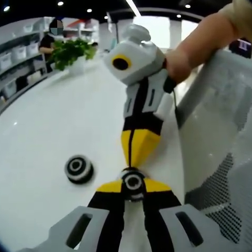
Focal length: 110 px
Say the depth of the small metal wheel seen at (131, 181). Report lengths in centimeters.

12.3 cm

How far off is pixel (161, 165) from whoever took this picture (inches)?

6.1 in

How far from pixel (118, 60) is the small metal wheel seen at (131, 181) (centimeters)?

15.5 cm

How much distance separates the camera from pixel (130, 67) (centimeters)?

13.6 cm

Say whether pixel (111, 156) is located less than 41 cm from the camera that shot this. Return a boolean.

True

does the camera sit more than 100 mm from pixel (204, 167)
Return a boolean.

True

